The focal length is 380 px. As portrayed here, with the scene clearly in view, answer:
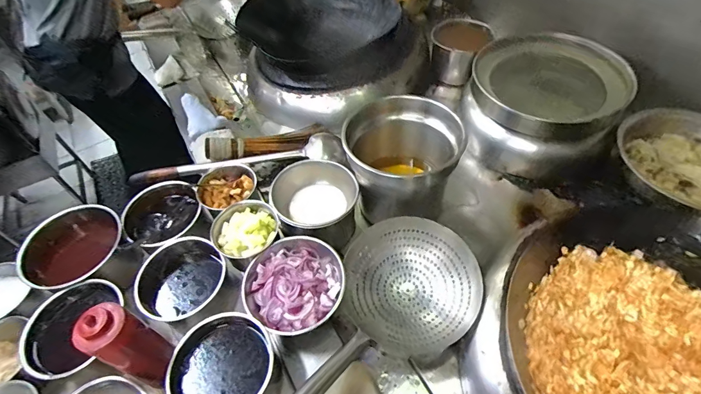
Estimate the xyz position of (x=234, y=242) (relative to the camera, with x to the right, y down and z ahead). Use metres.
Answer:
(-0.217, 0.086, 0.715)

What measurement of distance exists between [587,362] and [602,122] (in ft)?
1.82

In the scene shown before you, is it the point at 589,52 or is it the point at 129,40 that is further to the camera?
the point at 129,40

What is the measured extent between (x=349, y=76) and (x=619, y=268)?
2.364ft

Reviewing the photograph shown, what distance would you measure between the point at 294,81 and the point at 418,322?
2.273 ft

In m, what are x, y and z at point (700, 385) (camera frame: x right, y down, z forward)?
(0.435, 0.234, 0.474)

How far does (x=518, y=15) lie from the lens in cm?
149.0

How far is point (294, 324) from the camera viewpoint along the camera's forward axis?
0.61m

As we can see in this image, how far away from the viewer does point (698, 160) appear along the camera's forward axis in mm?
820

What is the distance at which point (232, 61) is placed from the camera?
4.258 ft

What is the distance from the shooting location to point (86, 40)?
122.2 centimetres

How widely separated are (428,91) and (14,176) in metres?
1.80

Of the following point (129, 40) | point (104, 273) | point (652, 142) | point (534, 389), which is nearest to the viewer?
point (534, 389)

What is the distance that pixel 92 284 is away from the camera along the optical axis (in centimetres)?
69.2

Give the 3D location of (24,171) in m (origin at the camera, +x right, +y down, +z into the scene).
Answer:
(-1.421, -0.113, 1.665)

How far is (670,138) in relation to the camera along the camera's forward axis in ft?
2.84

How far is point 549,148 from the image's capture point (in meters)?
0.87

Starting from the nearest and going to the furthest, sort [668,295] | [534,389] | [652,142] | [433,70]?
[534,389], [668,295], [652,142], [433,70]

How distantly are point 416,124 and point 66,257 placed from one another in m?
0.78

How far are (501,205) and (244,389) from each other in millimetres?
688

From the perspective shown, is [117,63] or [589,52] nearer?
[589,52]

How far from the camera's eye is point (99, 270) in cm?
68.9

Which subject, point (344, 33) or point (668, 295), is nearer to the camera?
point (668, 295)
